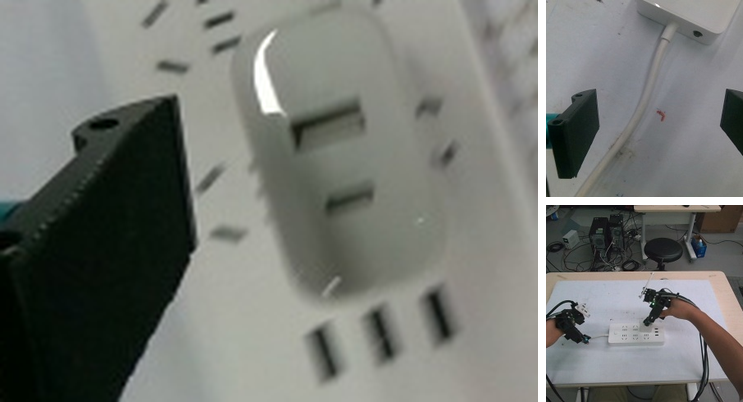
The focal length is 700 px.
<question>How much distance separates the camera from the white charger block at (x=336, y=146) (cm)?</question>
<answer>16.4 centimetres</answer>
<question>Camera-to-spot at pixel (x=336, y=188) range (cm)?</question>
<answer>16.5 centimetres</answer>
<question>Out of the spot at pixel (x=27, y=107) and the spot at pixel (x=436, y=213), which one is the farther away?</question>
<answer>The spot at pixel (x=27, y=107)</answer>
